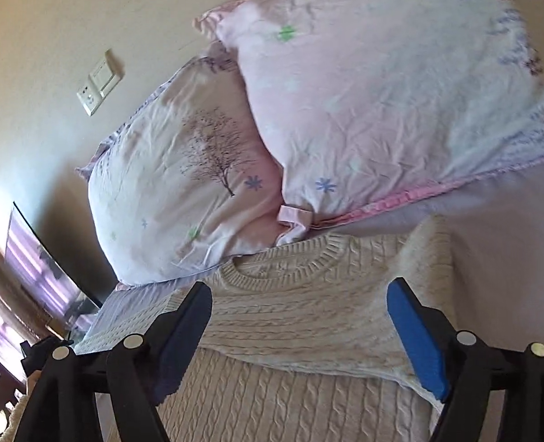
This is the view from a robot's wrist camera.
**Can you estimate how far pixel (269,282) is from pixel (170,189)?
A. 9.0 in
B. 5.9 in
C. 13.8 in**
A. 9.0 in

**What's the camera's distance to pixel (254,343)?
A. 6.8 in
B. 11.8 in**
B. 11.8 in

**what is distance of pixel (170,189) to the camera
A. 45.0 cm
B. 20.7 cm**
A. 45.0 cm

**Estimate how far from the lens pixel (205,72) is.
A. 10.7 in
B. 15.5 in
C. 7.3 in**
B. 15.5 in

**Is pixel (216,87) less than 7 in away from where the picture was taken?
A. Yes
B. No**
B. No

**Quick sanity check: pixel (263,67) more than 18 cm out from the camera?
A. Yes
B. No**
A. Yes

